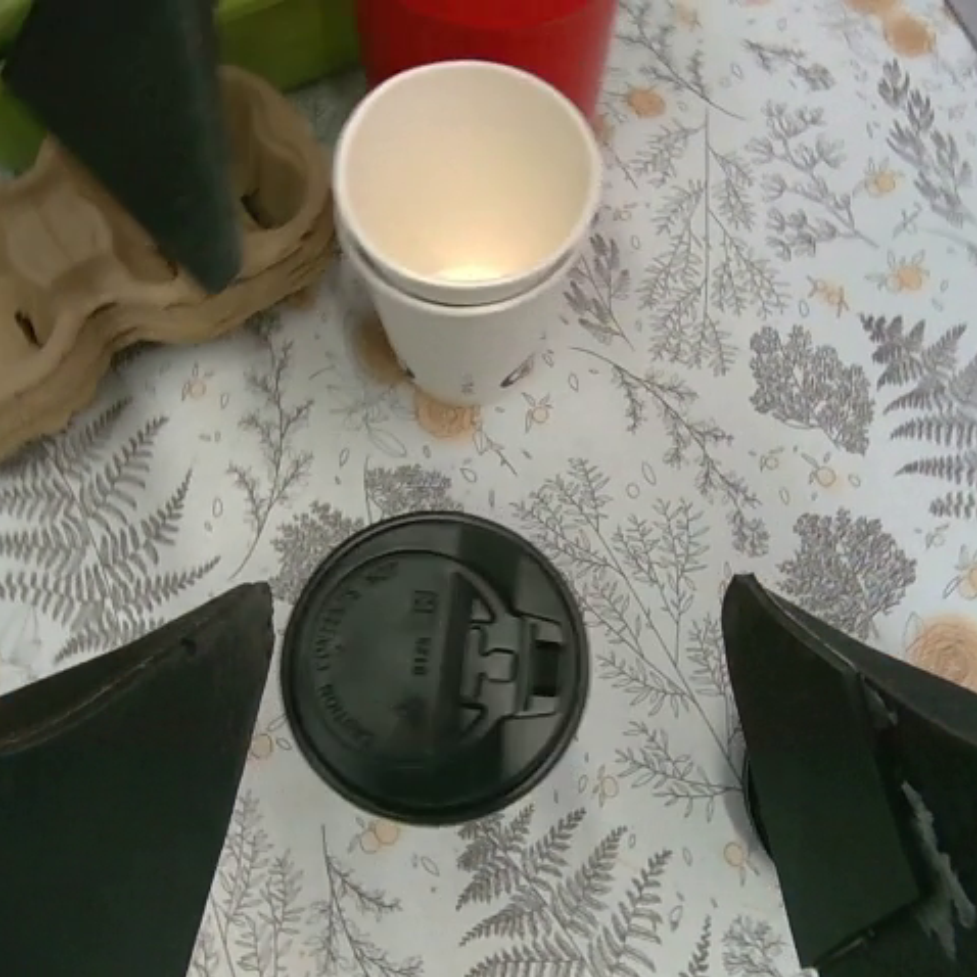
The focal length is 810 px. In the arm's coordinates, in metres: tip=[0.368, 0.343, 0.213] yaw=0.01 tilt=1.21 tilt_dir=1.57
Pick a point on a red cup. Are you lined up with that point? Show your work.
Red cup: pixel (487, 31)
Where the gripper would land, going straight down: (490, 662)
Gap right in the picture: about -0.003 m
Gap up in the picture: about 0.207 m
Picture right, in the arm's axes = (cos(yaw), sin(yaw)) = (cos(0.01), sin(0.01)) = (1.000, 0.010)
Picture up, in the arm's axes = (-sin(yaw), cos(yaw)) = (-0.010, 1.000)
Move = gap right * picture right + gap up * picture up = -0.003 * (1.000, 0.010) + 0.207 * (-0.010, 1.000) = (-0.005, 0.207) m
Goal = tip + move = (0.368, 0.343) + (-0.005, 0.207) = (0.363, 0.550) m
Length of the move = sqrt((-0.005)^2 + 0.207^2) = 0.207 m
Lined up (within 0.02 m)? 0.207 >= 0.02, so no
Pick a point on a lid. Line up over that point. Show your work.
Lid: pixel (434, 663)
Where the gripper would land, going straight down: (490, 662)
Gap right in the picture: about -0.015 m
Gap up in the picture: about 0.000 m
Picture right, in the arm's axes = (cos(yaw), sin(yaw)) = (cos(0.01), sin(0.01)) = (1.000, 0.010)
Picture up, in the arm's axes = (-sin(yaw), cos(yaw)) = (-0.010, 1.000)
Move = gap right * picture right + gap up * picture up = -0.015 * (1.000, 0.010) + 0.000 * (-0.010, 1.000) = (-0.015, 0.000) m
Goal = tip + move = (0.368, 0.343) + (-0.015, 0.000) = (0.353, 0.343) m
Length of the move = sqrt((-0.015)^2 + 0.000^2) = 0.015 m
Already lined up (within 0.02 m)? 0.015 < 0.02, so yes
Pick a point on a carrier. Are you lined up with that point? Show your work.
Carrier: pixel (58, 287)
Where the gripper would land, going straight down: (490, 662)
Gap right in the picture: about -0.167 m
Gap up in the picture: about 0.147 m
Picture right, in the arm's axes = (cos(yaw), sin(yaw)) = (cos(0.01), sin(0.01)) = (1.000, 0.010)
Picture up, in the arm's axes = (-sin(yaw), cos(yaw)) = (-0.010, 1.000)
Move = gap right * picture right + gap up * picture up = -0.167 * (1.000, 0.010) + 0.147 * (-0.010, 1.000) = (-0.168, 0.145) m
Goal = tip + move = (0.368, 0.343) + (-0.168, 0.145) = (0.200, 0.488) m
Length of the move = sqrt((-0.168)^2 + 0.145^2) = 0.222 m
Lined up (within 0.02 m)? 0.222 >= 0.02, so no
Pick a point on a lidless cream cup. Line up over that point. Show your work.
Lidless cream cup: pixel (467, 227)
Where the gripper would land, going straight down: (490, 662)
Gap right in the picture: about -0.010 m
Gap up in the picture: about 0.144 m
Picture right, in the arm's axes = (cos(yaw), sin(yaw)) = (cos(0.01), sin(0.01)) = (1.000, 0.010)
Picture up, in the arm's axes = (-sin(yaw), cos(yaw)) = (-0.010, 1.000)
Move = gap right * picture right + gap up * picture up = -0.010 * (1.000, 0.010) + 0.144 * (-0.010, 1.000) = (-0.011, 0.144) m
Goal = tip + move = (0.368, 0.343) + (-0.011, 0.144) = (0.357, 0.487) m
Length of the move = sqrt((-0.011)^2 + 0.144^2) = 0.144 m
Already lined up (within 0.02 m)? 0.144 >= 0.02, so no
